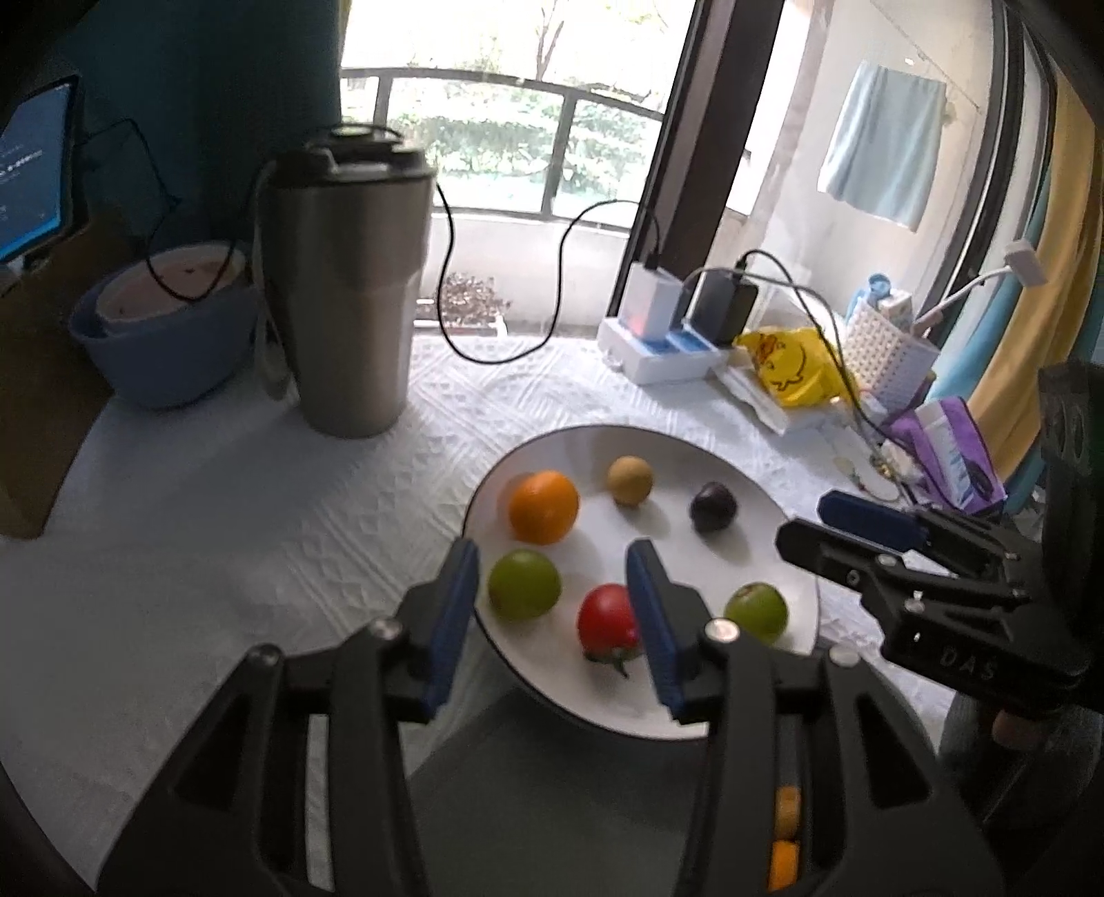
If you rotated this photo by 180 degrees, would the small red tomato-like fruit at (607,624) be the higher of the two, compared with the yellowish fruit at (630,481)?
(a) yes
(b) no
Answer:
a
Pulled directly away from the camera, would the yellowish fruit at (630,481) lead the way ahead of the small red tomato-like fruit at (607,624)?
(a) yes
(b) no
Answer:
a
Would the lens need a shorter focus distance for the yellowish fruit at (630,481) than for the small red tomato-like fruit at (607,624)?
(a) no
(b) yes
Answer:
a
